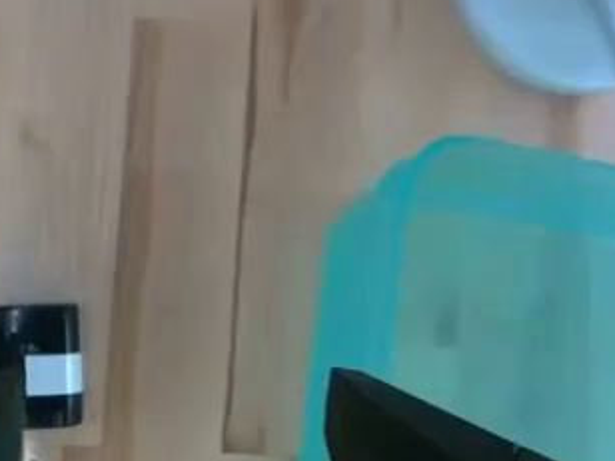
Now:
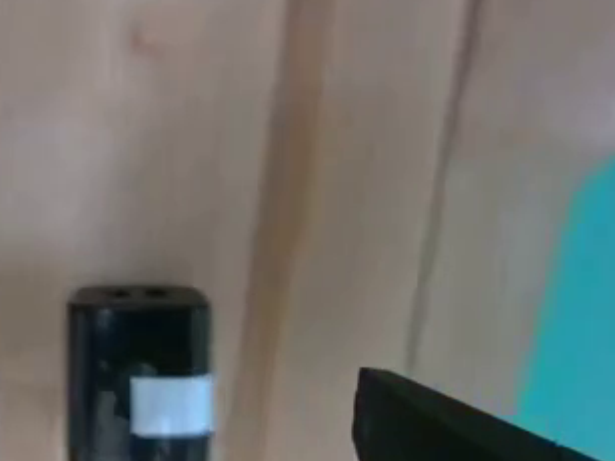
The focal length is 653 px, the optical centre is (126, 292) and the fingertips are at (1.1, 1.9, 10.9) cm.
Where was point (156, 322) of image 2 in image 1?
[41, 316]
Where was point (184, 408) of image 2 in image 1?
[63, 376]
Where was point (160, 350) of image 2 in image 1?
[43, 335]
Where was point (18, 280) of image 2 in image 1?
out of view
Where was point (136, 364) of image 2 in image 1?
[26, 345]
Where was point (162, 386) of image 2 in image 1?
[46, 360]
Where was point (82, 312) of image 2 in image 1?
out of view
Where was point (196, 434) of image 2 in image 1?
[73, 393]
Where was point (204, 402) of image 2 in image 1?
[78, 372]
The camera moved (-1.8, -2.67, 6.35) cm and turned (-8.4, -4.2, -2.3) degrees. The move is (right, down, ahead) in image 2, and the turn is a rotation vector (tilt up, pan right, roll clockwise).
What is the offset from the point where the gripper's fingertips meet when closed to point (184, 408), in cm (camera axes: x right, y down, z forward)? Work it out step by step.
In image 1: (63, 376)
Lens distortion: small
With the camera's turn undone = (63, 376) rotated by (8.4, 4.2, 2.3) degrees = (110, 278)
Shift in y = 278 - 408 = -130 px
Pixels from centre = 278 - 292 = -14 px
Depth = (focal length * move down - pixels from centre * move ahead) / shift = (653 * (-2.67) - (-14) * 6.35) / (-130) = (-1743.51 - (-88.9)) / (-130) = -1654.61 / (-130) = 12.7 cm
Right of the camera = (x - centre x) * depth / focal length = (184 - 126) * 12.7 / 653 = 1.1 cm
Down from the camera = (y - centre y) * depth / focal length = (408 - 292) * 12.7 / 653 = 2.3 cm
From the fingertips = (right, down, depth) - fingertips = (1.1, 2.3, 12.7) - (1.1, 1.9, 10.9) = (0.0, 0.4, 1.8) cm
Would closing now pinch that exact spot? no
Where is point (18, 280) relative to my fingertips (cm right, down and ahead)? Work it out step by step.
In image 1: out of view, so can't triangulate
Estimated depth: about 16.1 cm
Right of the camera = (x - centre x) * depth / focal length = (18 - 126) * 16.1 / 653 = -2.7 cm
Down from the camera = (y - centre y) * depth / focal length = (280 - 292) * 16.1 / 653 = -0.3 cm
From the fingertips = (right, down, depth) - fingertips = (-2.7, -0.3, 16.1) - (1.1, 1.9, 10.9) = (-3.8, -2.2, 5.2) cm
Would closing now pinch that exact spot? no
